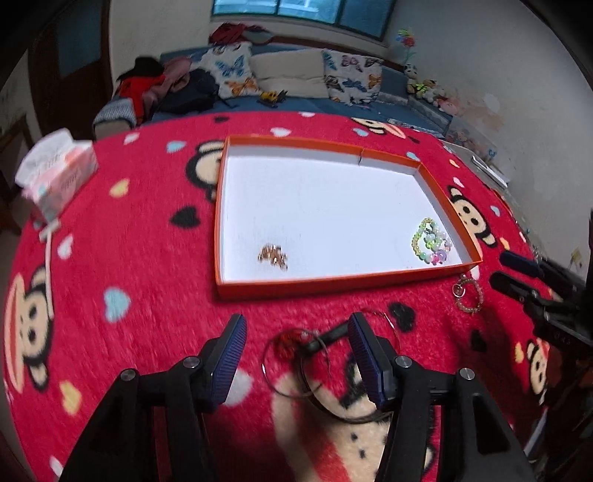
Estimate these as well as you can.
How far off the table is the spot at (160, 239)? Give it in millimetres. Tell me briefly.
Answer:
Its height is 0 mm.
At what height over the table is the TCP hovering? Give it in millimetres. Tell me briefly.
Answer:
The drop is 41 mm.
